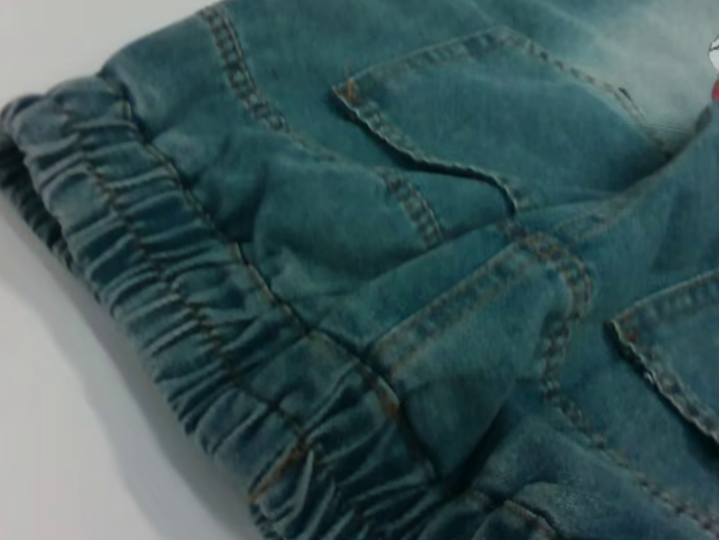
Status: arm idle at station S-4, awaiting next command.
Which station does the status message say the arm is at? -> The arm is at station S-4.
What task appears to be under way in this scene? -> Possibly handling or folding clothing.
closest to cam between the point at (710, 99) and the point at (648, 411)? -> point at (648, 411)
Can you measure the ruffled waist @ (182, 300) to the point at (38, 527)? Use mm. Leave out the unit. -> 66
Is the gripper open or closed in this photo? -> It can't be determined, because the gripper's fingers aren't clearly visible.
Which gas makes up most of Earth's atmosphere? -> Nitrogen makes up most of Earth's atmosphere.
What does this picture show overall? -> It shows a close-up of a blue denim garment with a gathered elastic waistband and stitched pockets, lying on a pale surface.
